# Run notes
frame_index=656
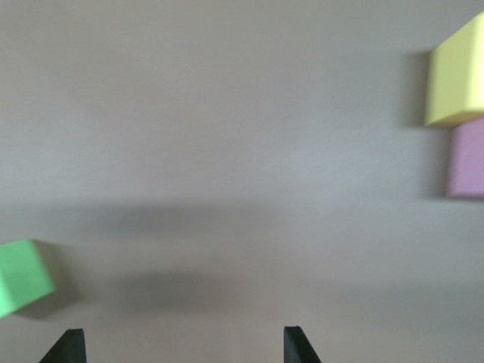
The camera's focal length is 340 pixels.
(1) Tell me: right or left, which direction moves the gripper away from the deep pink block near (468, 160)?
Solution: left
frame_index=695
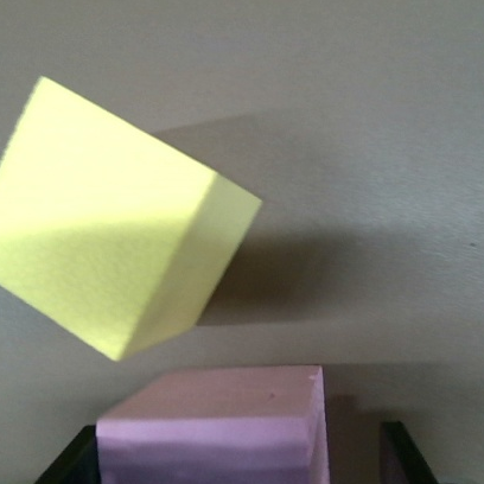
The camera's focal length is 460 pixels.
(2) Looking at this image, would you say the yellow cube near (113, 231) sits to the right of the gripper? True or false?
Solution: false
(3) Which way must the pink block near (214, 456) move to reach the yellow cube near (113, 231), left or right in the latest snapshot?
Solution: left
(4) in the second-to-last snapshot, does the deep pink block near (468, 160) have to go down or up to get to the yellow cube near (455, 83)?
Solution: up
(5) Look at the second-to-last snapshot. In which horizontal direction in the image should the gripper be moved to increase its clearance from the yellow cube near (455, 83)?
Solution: left
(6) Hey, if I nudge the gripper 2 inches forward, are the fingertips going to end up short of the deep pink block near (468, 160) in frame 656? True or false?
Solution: true
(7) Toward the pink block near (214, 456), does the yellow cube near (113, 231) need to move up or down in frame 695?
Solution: down
